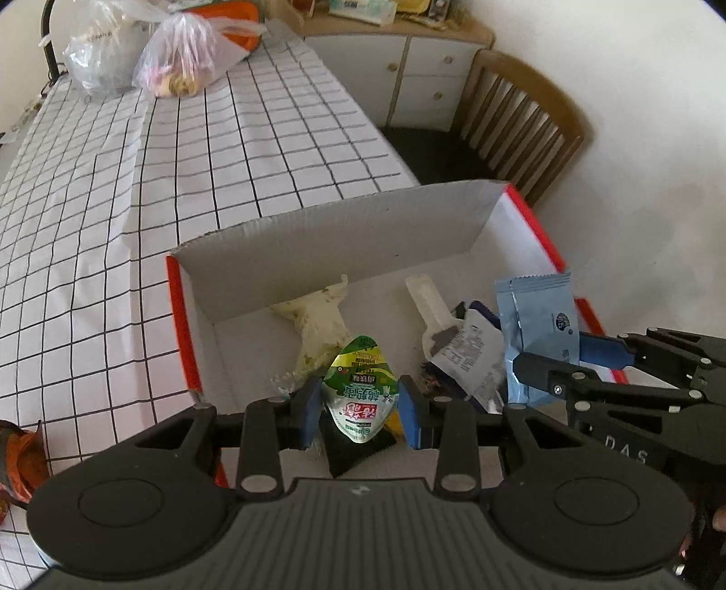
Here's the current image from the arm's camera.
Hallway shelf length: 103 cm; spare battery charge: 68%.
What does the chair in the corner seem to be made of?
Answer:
The chair seems to be made of wood.
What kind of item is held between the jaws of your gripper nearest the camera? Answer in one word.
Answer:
Packet
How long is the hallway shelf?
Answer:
103 cm
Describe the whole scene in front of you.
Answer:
A white box with red edges sits by a table covered in a white cloth with dark grid lines, and several packets lie inside the box. Black gripper arms reach in from the bottom and the right, with a green and white packet and a light blue packet at their jaws. Behind the box are a wooden chair, white drawers and some plastic bags.
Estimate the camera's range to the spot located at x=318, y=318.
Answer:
Approximately 25.5 cm
